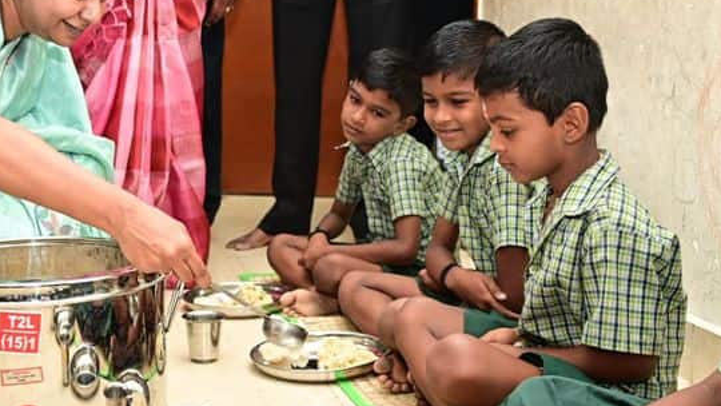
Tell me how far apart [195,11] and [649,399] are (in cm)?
166

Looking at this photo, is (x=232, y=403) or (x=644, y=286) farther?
(x=232, y=403)

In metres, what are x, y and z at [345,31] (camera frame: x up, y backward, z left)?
(0.60, -4.06, 0.05)

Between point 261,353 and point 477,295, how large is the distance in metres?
0.43

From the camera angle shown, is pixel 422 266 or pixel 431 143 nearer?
pixel 422 266

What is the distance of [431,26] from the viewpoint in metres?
3.39

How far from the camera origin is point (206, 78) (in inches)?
124

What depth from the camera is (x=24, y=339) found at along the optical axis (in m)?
1.56

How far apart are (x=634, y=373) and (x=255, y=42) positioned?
2.69 metres

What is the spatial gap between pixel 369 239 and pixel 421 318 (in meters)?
0.83

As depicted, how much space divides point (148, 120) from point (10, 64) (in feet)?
2.54

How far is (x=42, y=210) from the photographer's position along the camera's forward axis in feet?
6.64

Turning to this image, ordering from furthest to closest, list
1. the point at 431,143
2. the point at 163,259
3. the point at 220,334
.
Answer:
1. the point at 431,143
2. the point at 220,334
3. the point at 163,259

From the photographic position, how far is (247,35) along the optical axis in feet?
13.6

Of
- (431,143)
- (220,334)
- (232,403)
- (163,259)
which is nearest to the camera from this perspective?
(163,259)

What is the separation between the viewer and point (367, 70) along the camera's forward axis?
269 centimetres

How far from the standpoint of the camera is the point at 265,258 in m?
3.21

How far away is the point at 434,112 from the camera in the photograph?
2.39m

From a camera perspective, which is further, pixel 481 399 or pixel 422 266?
pixel 422 266

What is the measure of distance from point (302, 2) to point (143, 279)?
163cm

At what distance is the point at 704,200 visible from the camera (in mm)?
2145

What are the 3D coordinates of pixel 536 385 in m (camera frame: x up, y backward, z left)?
(-0.24, -1.57, -0.23)

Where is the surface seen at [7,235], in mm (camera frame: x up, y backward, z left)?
(-55, -1932, 595)
